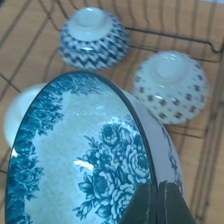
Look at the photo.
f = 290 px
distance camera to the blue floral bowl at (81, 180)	17.7 centimeters.
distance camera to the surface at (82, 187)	17.6 centimeters.
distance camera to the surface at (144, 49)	48.8 centimeters.
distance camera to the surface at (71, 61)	44.4 centimeters.
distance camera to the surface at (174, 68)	37.4 centimeters.
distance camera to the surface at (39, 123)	17.6 centimeters.
